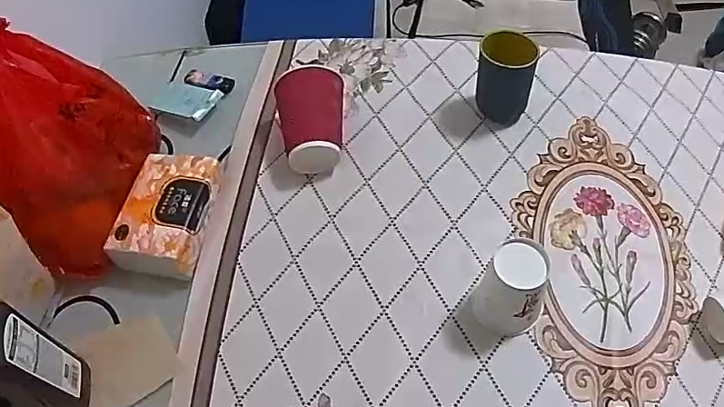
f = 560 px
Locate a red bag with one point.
(44, 122)
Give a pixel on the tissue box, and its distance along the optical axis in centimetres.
(167, 211), 56.1 cm
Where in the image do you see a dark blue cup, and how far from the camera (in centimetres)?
(505, 76), 61.1 cm
